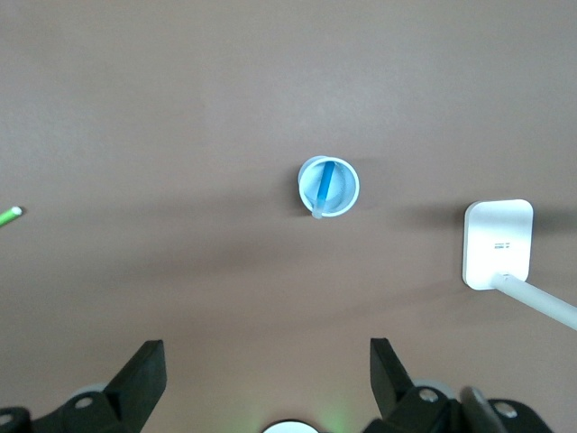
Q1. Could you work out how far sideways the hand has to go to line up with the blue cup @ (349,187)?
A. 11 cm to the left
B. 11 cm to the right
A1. B.

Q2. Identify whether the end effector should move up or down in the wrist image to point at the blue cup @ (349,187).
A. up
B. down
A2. A.

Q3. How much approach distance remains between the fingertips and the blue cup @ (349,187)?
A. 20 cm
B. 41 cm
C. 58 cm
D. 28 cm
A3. B.

